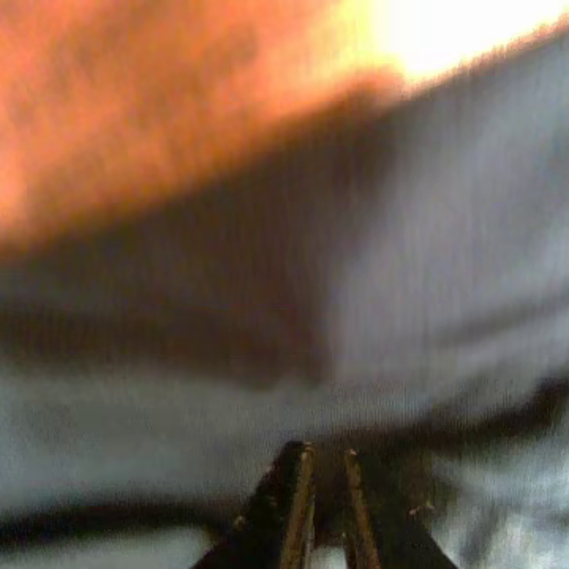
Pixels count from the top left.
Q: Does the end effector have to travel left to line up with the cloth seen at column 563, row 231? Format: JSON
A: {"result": false}
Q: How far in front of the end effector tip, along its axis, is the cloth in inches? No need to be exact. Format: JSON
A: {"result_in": 1}
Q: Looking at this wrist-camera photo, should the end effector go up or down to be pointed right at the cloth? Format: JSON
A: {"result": "up"}
